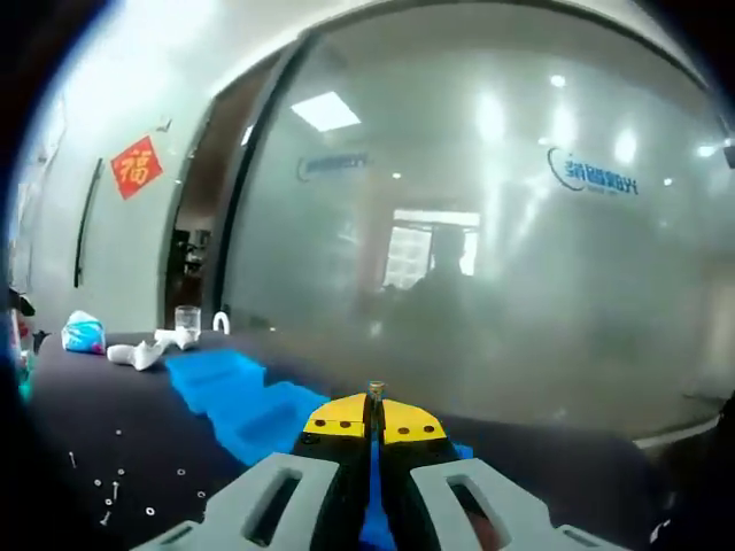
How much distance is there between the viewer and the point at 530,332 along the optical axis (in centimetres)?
38.1

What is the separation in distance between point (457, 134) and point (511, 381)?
522 millimetres

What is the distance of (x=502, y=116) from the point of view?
15.81 inches

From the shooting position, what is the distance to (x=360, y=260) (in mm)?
525

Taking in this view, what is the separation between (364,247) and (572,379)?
51.8cm

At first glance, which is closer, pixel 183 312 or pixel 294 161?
pixel 183 312

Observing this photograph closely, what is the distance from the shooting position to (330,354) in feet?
1.802

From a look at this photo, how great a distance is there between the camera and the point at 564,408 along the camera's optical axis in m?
0.335

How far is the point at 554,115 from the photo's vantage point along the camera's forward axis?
13.72 inches

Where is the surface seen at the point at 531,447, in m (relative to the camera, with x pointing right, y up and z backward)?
(0.254, -0.278, -0.284)

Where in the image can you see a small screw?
[374, 393]

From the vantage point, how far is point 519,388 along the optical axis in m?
0.380

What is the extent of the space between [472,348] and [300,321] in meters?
0.411

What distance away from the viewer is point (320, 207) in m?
0.577

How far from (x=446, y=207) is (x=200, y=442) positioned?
569 mm

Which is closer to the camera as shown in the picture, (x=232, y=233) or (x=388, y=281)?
(x=388, y=281)

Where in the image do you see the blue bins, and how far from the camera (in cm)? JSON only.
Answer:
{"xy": [247, 402], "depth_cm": 27.9}

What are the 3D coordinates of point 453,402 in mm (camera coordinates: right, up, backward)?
(143, -238, -430)

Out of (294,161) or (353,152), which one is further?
(294,161)
